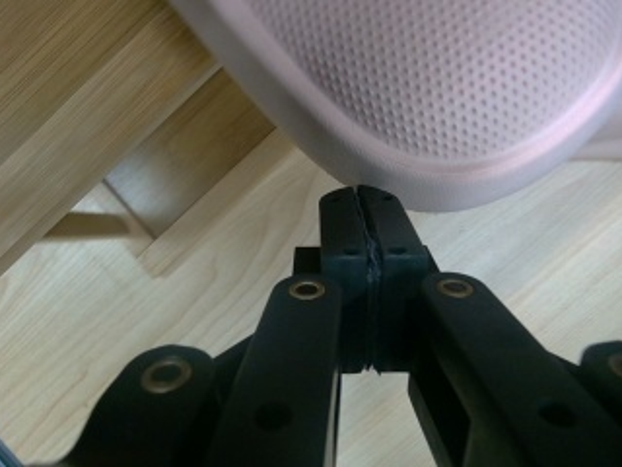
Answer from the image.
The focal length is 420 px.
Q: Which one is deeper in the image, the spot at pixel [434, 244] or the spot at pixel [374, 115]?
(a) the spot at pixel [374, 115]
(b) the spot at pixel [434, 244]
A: b
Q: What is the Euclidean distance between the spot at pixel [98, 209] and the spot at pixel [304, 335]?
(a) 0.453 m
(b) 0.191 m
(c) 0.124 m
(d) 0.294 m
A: d
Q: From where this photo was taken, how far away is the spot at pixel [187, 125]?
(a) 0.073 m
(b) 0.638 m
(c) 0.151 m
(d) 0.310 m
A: d
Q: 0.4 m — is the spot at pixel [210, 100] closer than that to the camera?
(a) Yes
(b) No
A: a
